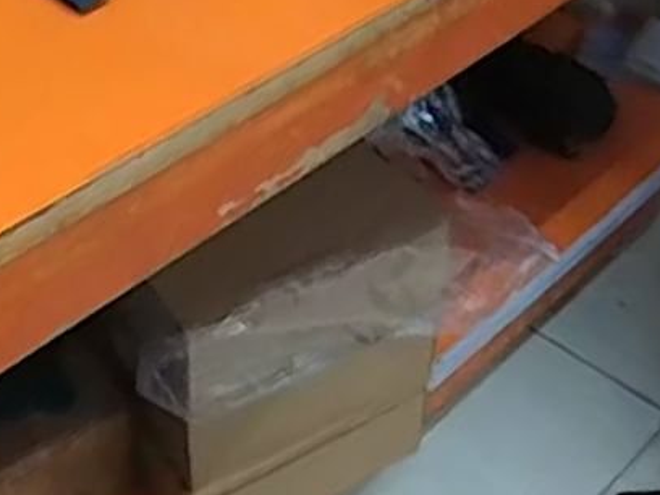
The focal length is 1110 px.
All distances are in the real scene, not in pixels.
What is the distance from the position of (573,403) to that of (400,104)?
97.4cm

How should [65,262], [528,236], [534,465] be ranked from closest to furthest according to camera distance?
[65,262] → [528,236] → [534,465]

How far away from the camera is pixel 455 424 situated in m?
1.447

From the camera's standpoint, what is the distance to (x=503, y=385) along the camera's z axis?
149.9cm

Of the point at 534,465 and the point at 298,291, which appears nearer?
the point at 298,291

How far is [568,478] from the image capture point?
137.8 centimetres

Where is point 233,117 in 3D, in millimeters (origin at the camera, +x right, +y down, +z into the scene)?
(-42, -57, 482)

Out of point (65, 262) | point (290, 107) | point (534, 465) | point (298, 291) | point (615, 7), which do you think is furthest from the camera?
point (615, 7)

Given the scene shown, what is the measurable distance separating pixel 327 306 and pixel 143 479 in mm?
307

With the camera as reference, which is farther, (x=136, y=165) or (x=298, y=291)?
(x=298, y=291)

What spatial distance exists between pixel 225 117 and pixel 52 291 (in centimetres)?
10.7

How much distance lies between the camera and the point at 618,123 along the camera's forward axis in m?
1.622

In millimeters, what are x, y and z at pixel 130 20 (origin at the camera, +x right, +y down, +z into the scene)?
(-96, -109, 523)

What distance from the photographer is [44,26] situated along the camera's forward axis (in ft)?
1.693

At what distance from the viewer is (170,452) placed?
109.0 cm

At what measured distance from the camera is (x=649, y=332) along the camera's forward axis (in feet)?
5.014

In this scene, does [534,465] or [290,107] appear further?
[534,465]

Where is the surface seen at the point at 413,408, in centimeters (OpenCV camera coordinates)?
(8.1, 16.0, 113.2)

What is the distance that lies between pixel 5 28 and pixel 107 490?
65.6cm

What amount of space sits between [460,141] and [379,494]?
1.464 feet

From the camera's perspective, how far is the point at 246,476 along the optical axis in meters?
1.043

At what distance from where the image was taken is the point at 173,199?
0.471 metres

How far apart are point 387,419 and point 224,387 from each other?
24.4 centimetres
